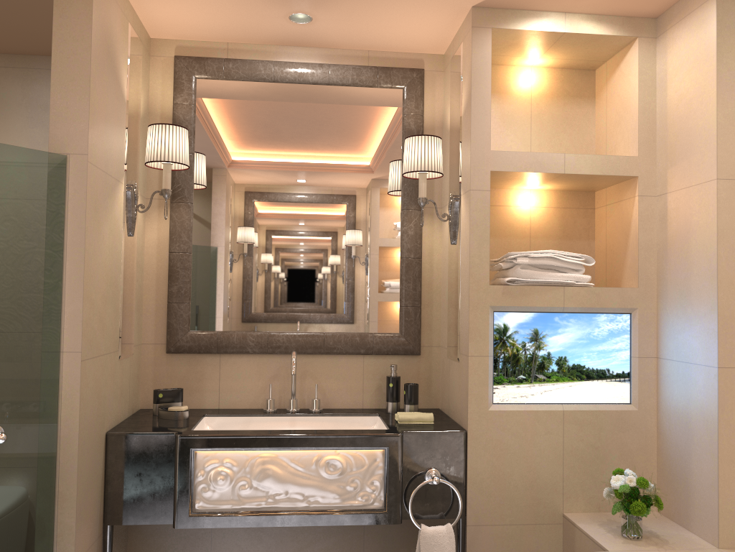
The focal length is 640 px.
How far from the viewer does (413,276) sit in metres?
2.89

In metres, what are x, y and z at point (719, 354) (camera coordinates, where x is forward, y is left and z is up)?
(2.15, -1.19, -0.27)

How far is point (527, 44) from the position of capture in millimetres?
2647

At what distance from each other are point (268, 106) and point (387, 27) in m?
0.63

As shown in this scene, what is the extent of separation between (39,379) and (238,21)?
2883mm

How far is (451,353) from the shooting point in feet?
8.81

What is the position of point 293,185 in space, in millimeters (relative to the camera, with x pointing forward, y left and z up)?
(2867, 331, 406)

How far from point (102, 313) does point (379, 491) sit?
3.90 ft

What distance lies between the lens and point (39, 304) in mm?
4393

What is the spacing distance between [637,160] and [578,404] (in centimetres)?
99

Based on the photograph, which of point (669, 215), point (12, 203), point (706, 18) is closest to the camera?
point (706, 18)

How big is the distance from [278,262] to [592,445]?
1510 mm

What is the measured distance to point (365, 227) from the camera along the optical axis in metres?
2.89

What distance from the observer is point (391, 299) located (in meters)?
2.89

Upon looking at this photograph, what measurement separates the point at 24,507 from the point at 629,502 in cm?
357

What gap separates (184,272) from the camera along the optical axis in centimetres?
279

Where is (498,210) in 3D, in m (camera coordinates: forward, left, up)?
(2.86, -0.59, 0.29)

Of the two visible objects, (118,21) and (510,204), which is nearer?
(118,21)

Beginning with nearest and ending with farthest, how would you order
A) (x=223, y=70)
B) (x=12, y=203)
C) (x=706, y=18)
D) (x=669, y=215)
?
(x=706, y=18) < (x=669, y=215) < (x=223, y=70) < (x=12, y=203)

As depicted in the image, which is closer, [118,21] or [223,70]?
[118,21]

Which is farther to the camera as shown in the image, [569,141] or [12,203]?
[12,203]

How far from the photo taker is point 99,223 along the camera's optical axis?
7.15ft

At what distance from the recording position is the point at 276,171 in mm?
2861
